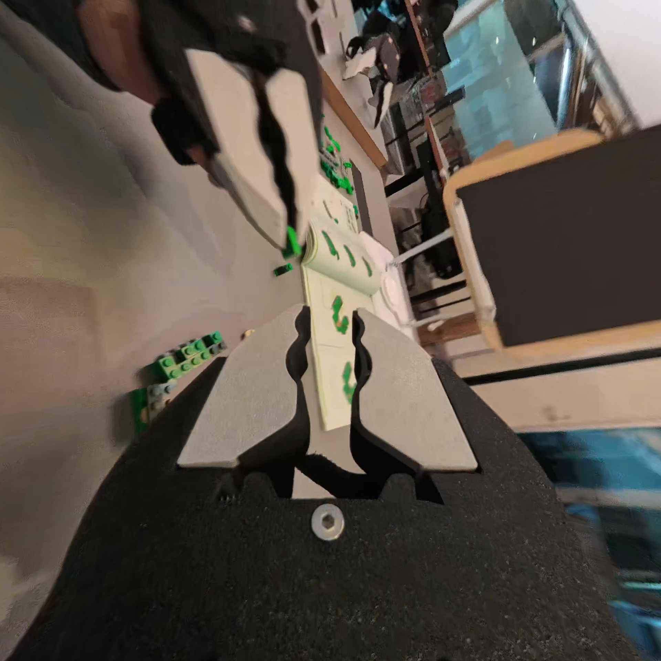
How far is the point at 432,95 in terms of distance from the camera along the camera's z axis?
446.1cm

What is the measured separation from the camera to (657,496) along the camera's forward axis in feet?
8.597

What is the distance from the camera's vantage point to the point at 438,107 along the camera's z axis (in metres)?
3.050

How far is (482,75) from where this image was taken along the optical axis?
13.596 feet

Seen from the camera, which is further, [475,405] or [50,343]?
[50,343]

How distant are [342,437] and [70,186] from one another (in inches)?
12.23

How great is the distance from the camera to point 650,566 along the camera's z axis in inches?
121.79

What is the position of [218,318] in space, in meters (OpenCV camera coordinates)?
(-0.093, -0.010, 0.230)

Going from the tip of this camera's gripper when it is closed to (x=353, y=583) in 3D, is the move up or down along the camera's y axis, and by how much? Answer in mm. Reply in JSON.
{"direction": "down", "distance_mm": 49}

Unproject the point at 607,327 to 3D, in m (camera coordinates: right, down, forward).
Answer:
(0.379, -0.004, 0.380)

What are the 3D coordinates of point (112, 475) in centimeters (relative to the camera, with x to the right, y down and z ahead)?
(-4.8, 3.2, 6.0)

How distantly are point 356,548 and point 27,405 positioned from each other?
0.172 meters

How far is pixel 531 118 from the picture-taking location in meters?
3.730

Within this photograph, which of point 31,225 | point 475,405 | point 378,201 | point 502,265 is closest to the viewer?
point 475,405

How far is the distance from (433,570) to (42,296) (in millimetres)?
205

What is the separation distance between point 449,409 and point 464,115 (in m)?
5.725

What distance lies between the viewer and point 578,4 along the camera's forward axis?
3282 millimetres

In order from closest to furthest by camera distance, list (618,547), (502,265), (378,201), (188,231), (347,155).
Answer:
(188,231) → (502,265) → (347,155) → (378,201) → (618,547)

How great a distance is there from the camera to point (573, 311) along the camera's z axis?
39.5 centimetres

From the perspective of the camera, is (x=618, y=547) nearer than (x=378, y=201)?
No

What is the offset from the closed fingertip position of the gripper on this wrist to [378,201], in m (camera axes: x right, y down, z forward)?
(0.117, -0.305, 0.534)

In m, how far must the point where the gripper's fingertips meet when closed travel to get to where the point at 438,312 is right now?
4.041

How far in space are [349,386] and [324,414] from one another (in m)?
0.070

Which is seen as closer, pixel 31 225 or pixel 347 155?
pixel 31 225

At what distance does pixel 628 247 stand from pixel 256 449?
0.558 meters

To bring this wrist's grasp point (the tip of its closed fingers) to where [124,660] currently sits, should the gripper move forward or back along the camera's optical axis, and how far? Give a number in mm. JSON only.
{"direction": "back", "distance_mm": 107}

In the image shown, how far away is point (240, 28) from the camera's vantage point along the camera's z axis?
0.131m
